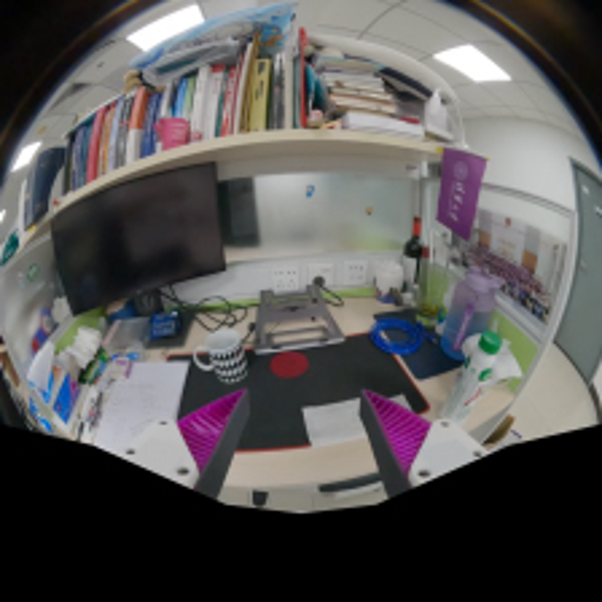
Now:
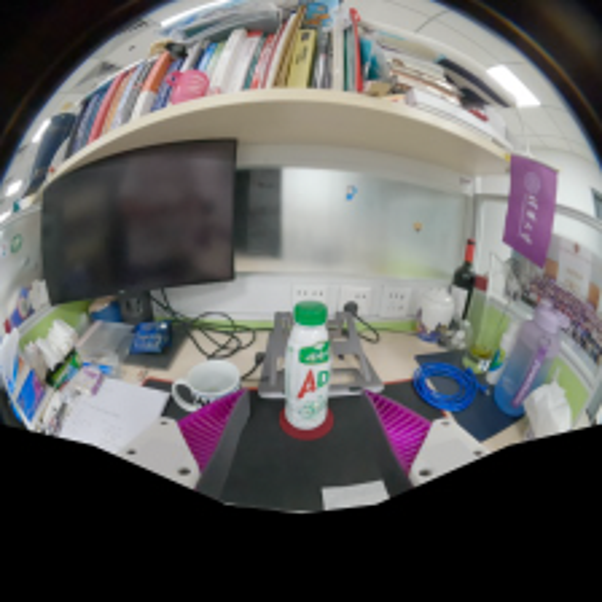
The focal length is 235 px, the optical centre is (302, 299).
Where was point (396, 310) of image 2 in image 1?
[356, 279]
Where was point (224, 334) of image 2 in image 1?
[222, 313]
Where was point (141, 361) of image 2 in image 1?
[160, 344]
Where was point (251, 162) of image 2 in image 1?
[228, 176]
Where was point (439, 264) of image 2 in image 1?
[394, 238]
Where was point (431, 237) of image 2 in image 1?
[382, 218]
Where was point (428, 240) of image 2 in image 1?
[380, 220]
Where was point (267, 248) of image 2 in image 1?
[249, 240]
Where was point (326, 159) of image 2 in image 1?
[288, 166]
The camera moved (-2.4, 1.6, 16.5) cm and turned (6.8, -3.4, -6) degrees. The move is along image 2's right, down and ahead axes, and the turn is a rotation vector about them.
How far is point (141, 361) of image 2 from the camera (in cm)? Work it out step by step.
In image 1: (160, 344)
Lens distortion: too large to triangulate
Depth ~ 43.2 cm
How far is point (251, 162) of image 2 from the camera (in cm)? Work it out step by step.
In image 1: (228, 176)
Lens distortion: too large to triangulate
Depth ~ 47.7 cm
